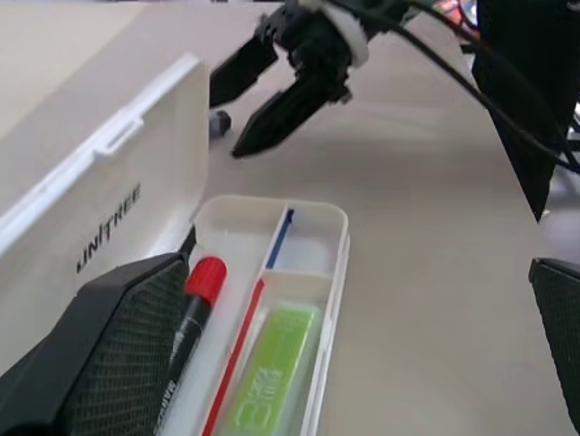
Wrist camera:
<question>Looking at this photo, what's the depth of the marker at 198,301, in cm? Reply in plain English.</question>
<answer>In camera coordinates, the marker at 198,301 has a depth of 24.1 cm.</answer>
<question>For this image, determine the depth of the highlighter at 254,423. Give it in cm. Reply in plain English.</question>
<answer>Relative to the camera, the highlighter at 254,423 sits at a depth of 19.0 cm.</answer>
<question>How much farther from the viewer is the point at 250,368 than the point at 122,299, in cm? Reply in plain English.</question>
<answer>In this image, the point at 250,368 is behind the point at 122,299 by roughly 13.6 cm.</answer>
